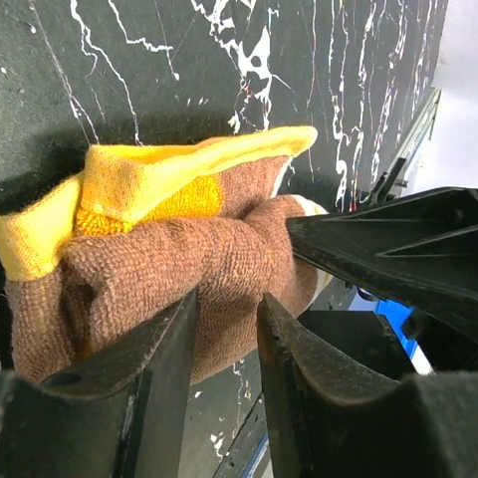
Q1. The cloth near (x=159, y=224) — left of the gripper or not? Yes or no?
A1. Yes.

